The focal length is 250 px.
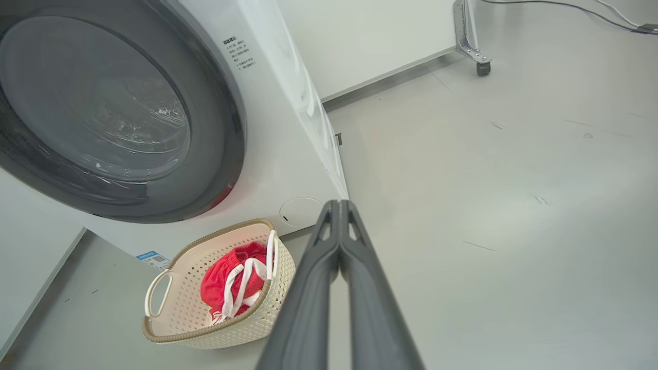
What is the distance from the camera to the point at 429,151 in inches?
28.96

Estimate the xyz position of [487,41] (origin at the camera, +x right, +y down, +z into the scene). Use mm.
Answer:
(679, -666, 1046)

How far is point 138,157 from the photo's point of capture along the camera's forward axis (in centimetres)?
50.9

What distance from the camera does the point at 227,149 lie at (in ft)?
1.42

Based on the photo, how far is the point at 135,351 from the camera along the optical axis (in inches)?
25.08

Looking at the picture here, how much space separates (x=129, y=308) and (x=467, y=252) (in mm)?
952

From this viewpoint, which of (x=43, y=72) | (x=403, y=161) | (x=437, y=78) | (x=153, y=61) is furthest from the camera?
(x=437, y=78)

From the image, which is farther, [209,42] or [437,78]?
[437,78]

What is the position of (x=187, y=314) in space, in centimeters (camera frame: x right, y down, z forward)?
(-31.5, 25.9, 56.2)

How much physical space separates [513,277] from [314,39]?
929 millimetres

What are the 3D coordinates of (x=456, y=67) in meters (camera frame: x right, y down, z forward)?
(0.517, -0.532, 1.005)

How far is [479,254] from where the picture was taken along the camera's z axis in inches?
19.12

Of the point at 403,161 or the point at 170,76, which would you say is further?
the point at 403,161

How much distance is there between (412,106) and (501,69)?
0.33m

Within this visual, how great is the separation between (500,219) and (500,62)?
28.30 inches

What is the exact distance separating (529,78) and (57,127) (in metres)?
1.22

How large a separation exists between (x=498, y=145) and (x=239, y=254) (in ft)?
2.28

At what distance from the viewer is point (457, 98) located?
86.0 centimetres

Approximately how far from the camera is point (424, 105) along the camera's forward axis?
2.965 ft

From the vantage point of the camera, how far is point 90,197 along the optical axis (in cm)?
49.1

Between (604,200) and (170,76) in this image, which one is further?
(604,200)

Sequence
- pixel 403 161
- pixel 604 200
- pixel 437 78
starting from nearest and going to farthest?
1. pixel 604 200
2. pixel 403 161
3. pixel 437 78

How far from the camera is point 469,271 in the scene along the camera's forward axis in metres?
0.47
